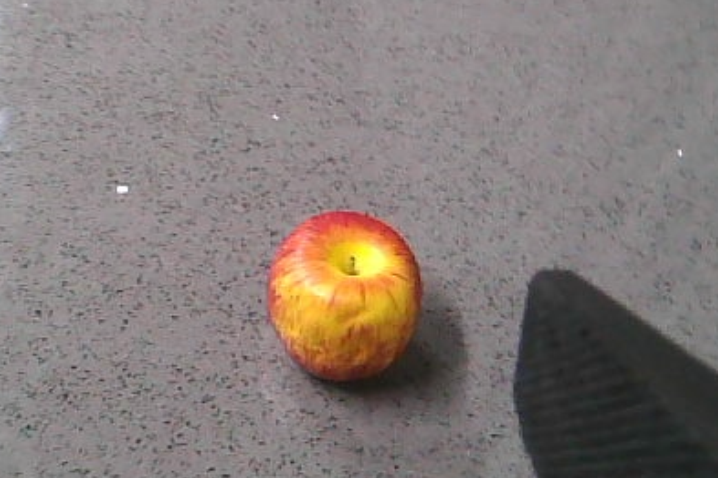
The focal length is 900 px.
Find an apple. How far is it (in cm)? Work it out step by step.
Location: (346, 280)
Endpoints: (344, 212), (344, 380)
Apparent span = 380 - 212 = 168 px
Real span ≈ 7.7 cm
Distance = focal length × real span / apparent span = 900 × 7.7 / 168 = 41.2 cm
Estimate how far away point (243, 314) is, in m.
0.467
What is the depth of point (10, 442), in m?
0.413
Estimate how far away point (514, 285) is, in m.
0.488
